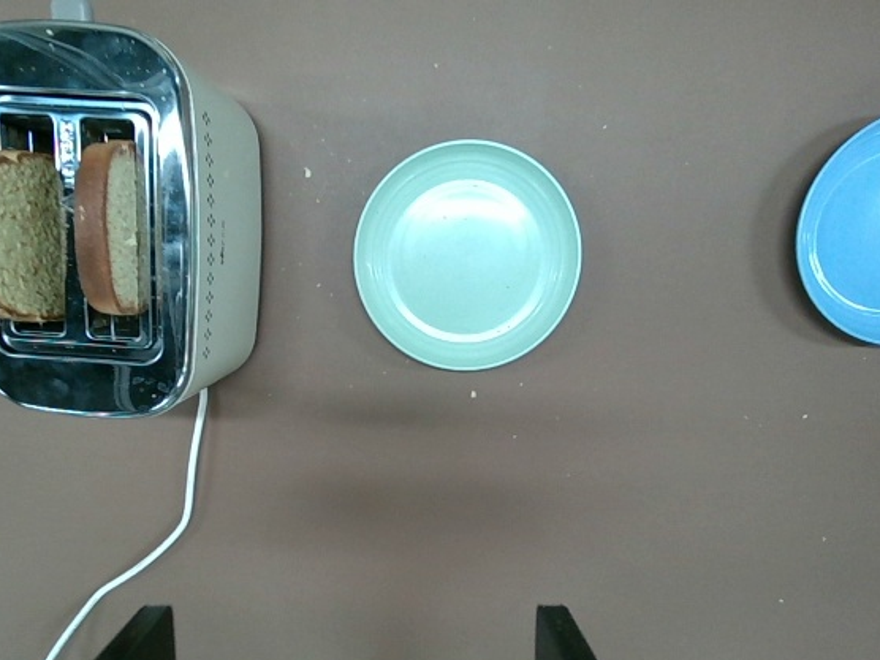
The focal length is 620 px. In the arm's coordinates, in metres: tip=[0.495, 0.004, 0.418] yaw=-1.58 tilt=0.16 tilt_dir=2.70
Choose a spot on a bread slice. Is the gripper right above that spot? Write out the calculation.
Bread slice: pixel (2, 197)
Spot straight below the gripper: (415, 349)
Error right in the image ≈ -0.240 m
Error up in the image ≈ 0.128 m
Image right, in the arm's axes = (cos(yaw), sin(yaw)) = (cos(-1.58), sin(-1.58)) = (-0.009, -1.000)
Image up, in the arm's axes = (-sin(yaw), cos(yaw)) = (1.000, -0.009)
Move = error right × image right + error up × image up = -0.240 × (-0.009, -1.000) + 0.128 × (1.000, -0.009) = (0.130, 0.239) m
Target = tip + move = (0.495, 0.004) + (0.130, 0.239) = (0.625, 0.243) m
Length of the move = √(0.130² + 0.239²) = 0.272 m
Lined up (within 0.02 m)? 0.272 ≥ 0.02, so no
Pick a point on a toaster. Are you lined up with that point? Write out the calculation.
Toaster: pixel (51, 87)
Spot straight below the gripper: (415, 349)
Error right in the image ≈ -0.215 m
Error up in the image ≈ 0.192 m
Image right, in the arm's axes = (cos(yaw), sin(yaw)) = (cos(-1.58), sin(-1.58)) = (-0.009, -1.000)
Image up, in the arm's axes = (-sin(yaw), cos(yaw)) = (1.000, -0.009)
Move = error right × image right + error up × image up = -0.215 × (-0.009, -1.000) + 0.192 × (1.000, -0.009) = (0.194, 0.213) m
Target = tip + move = (0.495, 0.004) + (0.194, 0.213) = (0.689, 0.217) m
Length of the move = √(0.194² + 0.213²) = 0.288 m
Lined up (within 0.02 m)? 0.288 ≥ 0.02, so no
